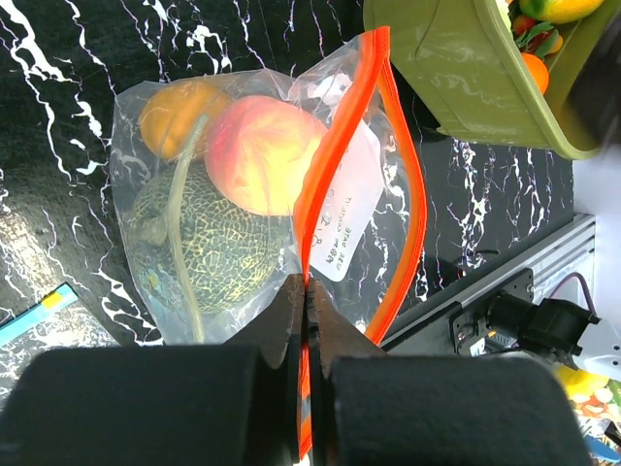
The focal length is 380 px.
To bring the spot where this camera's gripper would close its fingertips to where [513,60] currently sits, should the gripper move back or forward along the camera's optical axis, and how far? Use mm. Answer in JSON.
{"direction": "forward", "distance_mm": 140}

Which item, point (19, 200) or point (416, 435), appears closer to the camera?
point (416, 435)

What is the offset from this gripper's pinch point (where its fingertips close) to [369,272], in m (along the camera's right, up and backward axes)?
(0.076, -0.027, -0.341)

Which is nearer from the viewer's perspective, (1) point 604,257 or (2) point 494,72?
(2) point 494,72

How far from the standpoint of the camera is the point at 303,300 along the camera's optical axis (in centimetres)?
11.6

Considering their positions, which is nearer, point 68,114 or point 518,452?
point 518,452

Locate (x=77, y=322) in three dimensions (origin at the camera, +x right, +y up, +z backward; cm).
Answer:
(-20.8, -7.6, -33.1)

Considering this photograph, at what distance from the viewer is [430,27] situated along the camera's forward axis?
0.32 m

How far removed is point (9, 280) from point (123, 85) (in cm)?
18.4

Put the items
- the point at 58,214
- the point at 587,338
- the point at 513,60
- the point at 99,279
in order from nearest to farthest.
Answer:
the point at 513,60 < the point at 58,214 < the point at 99,279 < the point at 587,338

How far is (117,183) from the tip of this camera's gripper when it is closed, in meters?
0.25

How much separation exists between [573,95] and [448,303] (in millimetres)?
321

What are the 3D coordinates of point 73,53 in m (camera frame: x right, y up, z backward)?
(-0.187, 0.143, -0.293)

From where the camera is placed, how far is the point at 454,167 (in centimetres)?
52.2

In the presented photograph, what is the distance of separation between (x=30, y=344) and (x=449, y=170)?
0.51m

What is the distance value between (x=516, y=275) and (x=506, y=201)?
133 mm

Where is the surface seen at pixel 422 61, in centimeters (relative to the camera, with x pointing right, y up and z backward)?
(10.8, 17.1, -36.8)

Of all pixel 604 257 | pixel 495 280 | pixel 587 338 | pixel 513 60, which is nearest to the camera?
pixel 513 60

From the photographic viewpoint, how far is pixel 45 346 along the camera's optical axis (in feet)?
1.06

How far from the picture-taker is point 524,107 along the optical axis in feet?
1.08

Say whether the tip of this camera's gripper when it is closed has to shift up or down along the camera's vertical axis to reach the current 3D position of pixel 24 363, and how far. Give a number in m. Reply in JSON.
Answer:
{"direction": "down", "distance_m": 0.089}

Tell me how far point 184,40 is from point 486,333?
23.50 inches

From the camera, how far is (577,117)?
44.4cm

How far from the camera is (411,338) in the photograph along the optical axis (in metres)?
0.55

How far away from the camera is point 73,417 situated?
0.103ft

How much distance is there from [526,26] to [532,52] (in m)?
0.03

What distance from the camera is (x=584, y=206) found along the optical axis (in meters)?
0.74
